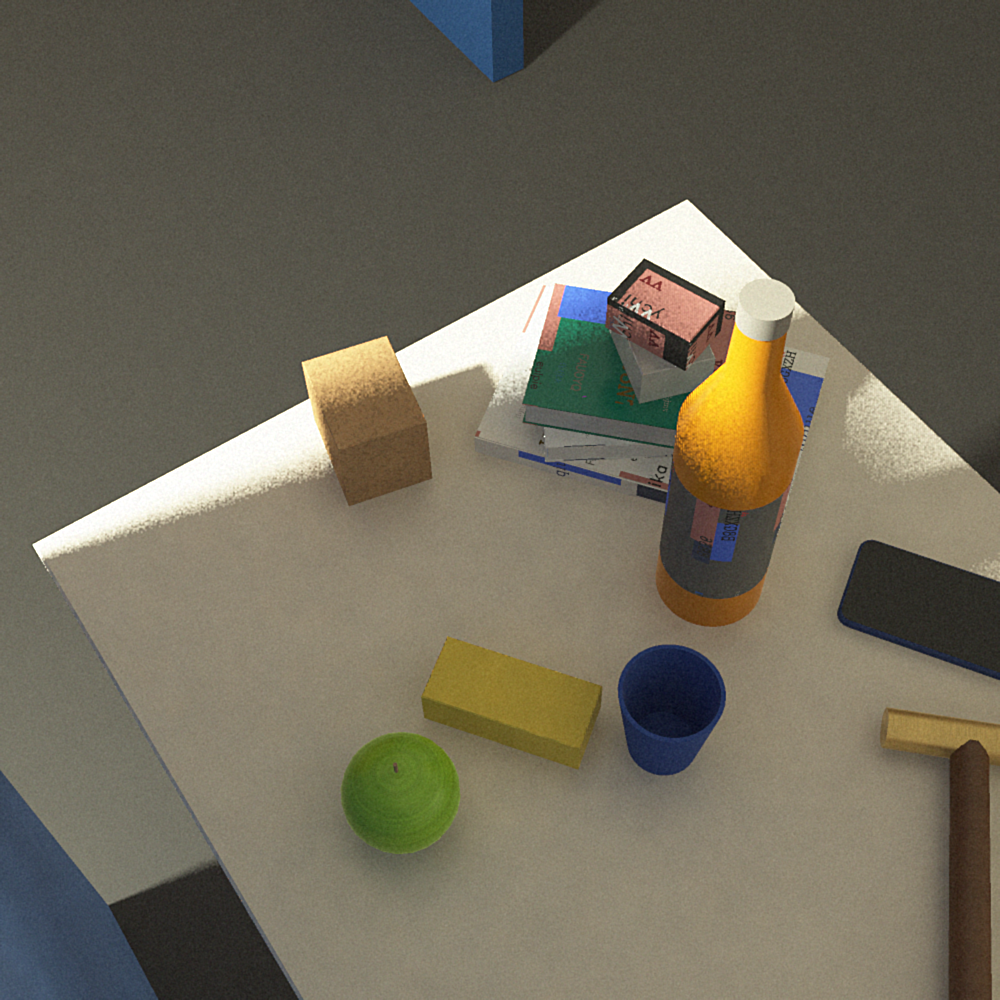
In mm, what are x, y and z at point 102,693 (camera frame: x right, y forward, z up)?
(-479, 1717, -233)

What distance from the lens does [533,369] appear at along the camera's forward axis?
1.05 meters

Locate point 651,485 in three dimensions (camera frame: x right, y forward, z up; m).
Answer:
(0.111, 1.041, 0.011)

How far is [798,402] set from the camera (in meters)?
1.08

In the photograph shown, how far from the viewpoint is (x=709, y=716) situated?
90.9cm

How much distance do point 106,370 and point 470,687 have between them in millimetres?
1219

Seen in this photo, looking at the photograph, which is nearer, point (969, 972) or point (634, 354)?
point (969, 972)

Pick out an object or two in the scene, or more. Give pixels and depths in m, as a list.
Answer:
- cup [669, 706]: 0.952 m
- box [368, 420]: 1.011 m

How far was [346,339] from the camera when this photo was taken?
201.4 centimetres

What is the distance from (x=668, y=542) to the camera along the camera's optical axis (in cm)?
95.0

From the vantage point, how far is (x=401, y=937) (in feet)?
2.89

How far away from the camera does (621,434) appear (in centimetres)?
103.8

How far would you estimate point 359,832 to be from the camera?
0.88 meters

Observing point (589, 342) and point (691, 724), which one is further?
point (589, 342)

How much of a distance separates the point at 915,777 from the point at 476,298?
1.25 m

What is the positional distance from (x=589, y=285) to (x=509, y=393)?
0.471ft

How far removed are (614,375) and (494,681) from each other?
0.25 meters

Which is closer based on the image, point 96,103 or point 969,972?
point 969,972
